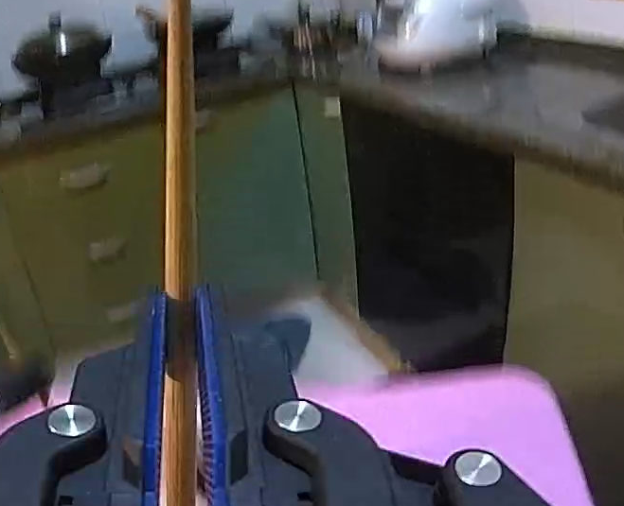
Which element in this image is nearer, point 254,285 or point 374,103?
point 374,103

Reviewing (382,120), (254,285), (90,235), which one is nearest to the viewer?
(382,120)

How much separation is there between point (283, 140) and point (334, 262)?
1.313 ft

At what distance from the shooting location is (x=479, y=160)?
1006mm

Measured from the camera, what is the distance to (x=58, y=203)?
1472 mm

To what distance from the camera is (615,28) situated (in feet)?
3.931

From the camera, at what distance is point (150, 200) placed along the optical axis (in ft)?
5.201

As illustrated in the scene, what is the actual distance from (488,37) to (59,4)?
1.402m

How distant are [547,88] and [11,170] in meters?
1.316

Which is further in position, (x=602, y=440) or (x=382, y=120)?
(x=382, y=120)

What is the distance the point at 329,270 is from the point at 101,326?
2.384ft

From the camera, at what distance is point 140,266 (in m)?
1.657

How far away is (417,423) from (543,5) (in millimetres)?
1280

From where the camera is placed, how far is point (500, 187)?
3.200ft

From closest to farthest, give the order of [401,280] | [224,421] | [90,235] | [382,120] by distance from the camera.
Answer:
[224,421], [382,120], [401,280], [90,235]

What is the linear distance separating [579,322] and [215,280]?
3.867 feet

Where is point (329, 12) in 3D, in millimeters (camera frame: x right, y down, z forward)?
(94, -891, 2070)

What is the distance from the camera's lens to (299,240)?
186.9 cm

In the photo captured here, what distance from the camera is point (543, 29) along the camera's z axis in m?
1.405

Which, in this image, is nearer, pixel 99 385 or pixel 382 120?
pixel 99 385

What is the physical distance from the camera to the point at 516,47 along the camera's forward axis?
148.7 centimetres

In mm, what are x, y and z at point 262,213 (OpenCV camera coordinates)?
(-149, -120, 1763)

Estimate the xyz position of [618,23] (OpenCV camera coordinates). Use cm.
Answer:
(76.5, -49.5, 118.0)
